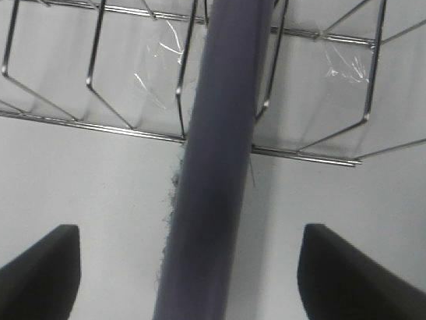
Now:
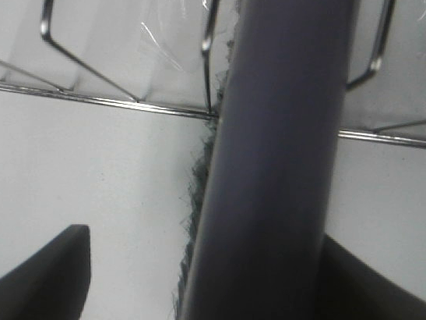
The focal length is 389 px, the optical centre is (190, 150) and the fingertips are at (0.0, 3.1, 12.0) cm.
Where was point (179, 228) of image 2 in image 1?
[161, 224]
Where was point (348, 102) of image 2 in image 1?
[280, 132]
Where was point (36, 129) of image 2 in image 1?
[54, 149]
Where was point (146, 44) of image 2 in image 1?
[138, 89]
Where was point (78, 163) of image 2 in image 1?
[85, 175]
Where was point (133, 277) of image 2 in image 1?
[126, 262]
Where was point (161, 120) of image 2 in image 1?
[148, 143]
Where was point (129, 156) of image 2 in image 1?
[124, 170]
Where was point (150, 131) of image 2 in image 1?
[140, 151]
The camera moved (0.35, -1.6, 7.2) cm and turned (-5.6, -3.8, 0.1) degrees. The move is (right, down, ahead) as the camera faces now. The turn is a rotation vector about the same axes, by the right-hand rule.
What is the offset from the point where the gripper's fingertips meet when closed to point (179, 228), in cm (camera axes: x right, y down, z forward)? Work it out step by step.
Match in image 1: (161, 224)
Lens distortion: small
Corrected for the turn = (161, 224) rotated by (5.6, 3.8, -0.1) degrees = (187, 185)
Parallax in y = 185 − 228 = -43 px
Pixels from centre = 185 − 150 = 35 px
Depth = (focal length × move down − pixels from centre × move ahead) / parallax = (389 × (-1.6) − 35 × 7.2) / (-43) = (-622.4 − 252) / (-43) = -874.4 / (-43) = 20.3 cm
Right of the camera = (x − centre x) × depth / focal length = (179 − 190) × 20.3 / 389 = -0.6 cm
Down from the camera = (y − centre y) × depth / focal length = (228 − 150) × 20.3 / 389 = 4.1 cm
Offset = (right, down, depth) − fingertips = (-0.6, 4.1, 20.3) − (0.0, 3.1, 12.0) = (-0.6, 1.0, 8.3) cm
Is that point where the fingertips would close? no
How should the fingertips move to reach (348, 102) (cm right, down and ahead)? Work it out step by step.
Match in image 1: (280, 132)
Lens distortion: small
Corrected for the turn = (280, 132) rotated by (5.6, 3.8, -0.1) degrees = (309, 93)
Parallax in x = 309 − 348 = -39 px
Pixels from centre = 309 − 190 = 119 px
Depth = (focal length × move right − pixels from centre × move ahead) / parallax = (389 × 0.35 − 119 × 7.2) / (-39) = (136.15 − 856.8) / (-39) = -720.65 / (-39) = 18.5 cm
Right of the camera = (x − centre x) × depth / focal length = (348 − 190) × 18.5 / 389 = 7.5 cm
Down from the camera = (y − centre y) × depth / focal length = (102 − 150) × 18.5 / 389 = -2.3 cm
Offset = (right, down, depth) − fingertips = (7.5, -2.3, 18.5) − (0.0, 3.1, 12.0) = (7.5, -5.4, 6.5) cm
Is that point where the fingertips would close? no
